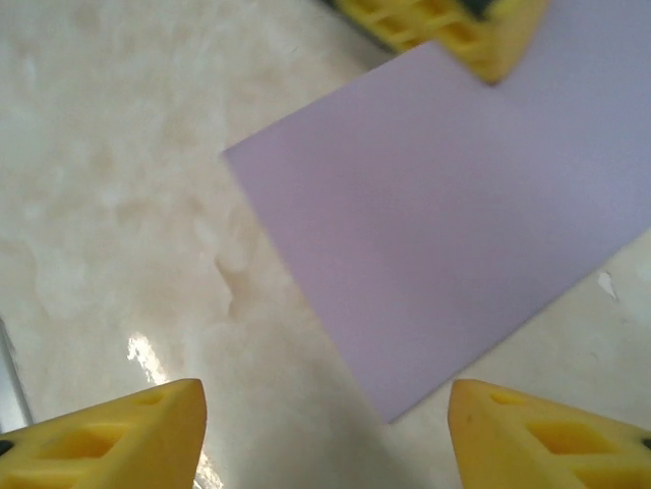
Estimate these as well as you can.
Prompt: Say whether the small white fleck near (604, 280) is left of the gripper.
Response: No.

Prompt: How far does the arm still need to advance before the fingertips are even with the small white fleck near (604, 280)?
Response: Close to 5.6 cm.

